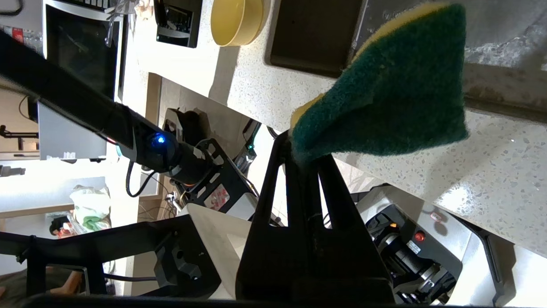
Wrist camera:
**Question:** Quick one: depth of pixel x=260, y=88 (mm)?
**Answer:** Around 512 millimeters.

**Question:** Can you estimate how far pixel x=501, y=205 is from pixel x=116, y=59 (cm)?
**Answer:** Approximately 141.5 centimeters.

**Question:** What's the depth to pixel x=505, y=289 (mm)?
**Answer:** Close to 925 millimeters.

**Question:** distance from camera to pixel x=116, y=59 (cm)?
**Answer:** The camera is 124.6 centimeters from pixel x=116, y=59.

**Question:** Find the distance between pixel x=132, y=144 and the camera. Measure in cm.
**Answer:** Looks like 53.3 centimeters.

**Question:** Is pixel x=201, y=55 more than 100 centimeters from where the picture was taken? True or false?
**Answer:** False

